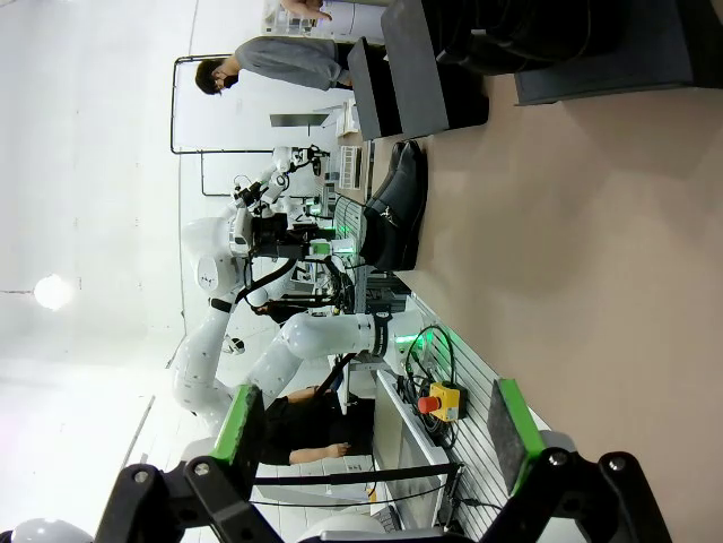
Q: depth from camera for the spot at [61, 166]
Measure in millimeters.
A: around 3772mm
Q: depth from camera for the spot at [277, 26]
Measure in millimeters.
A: around 4074mm
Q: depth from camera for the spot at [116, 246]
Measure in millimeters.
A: around 4147mm
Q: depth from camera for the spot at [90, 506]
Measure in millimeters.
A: around 2038mm
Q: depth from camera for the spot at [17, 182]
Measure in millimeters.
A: around 3610mm
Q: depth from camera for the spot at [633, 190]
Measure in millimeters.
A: around 296mm
